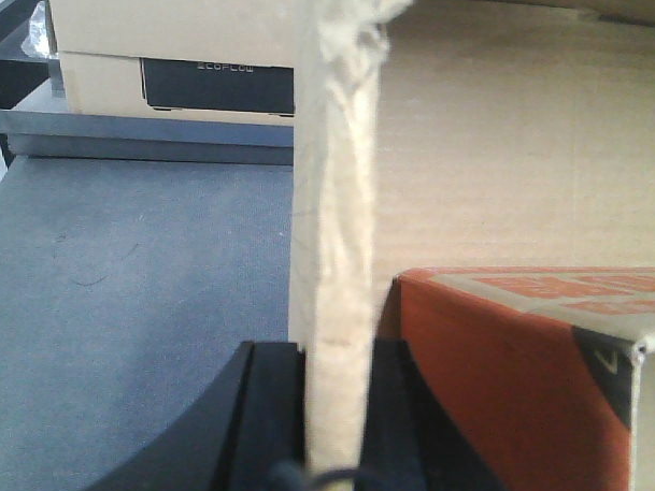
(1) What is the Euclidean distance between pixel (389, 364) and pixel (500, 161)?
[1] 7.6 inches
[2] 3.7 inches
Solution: [1] 7.6 inches
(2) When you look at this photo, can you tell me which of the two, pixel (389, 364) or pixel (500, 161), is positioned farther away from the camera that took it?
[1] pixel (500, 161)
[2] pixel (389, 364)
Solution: [1] pixel (500, 161)
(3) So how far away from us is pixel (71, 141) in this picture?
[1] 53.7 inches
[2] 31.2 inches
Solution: [2] 31.2 inches
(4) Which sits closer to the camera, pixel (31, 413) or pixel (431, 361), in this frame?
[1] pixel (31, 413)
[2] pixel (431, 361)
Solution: [2] pixel (431, 361)
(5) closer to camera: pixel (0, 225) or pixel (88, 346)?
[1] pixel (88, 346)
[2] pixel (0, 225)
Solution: [1] pixel (88, 346)
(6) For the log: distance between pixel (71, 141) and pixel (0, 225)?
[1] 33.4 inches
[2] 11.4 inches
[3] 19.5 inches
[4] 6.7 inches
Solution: [4] 6.7 inches
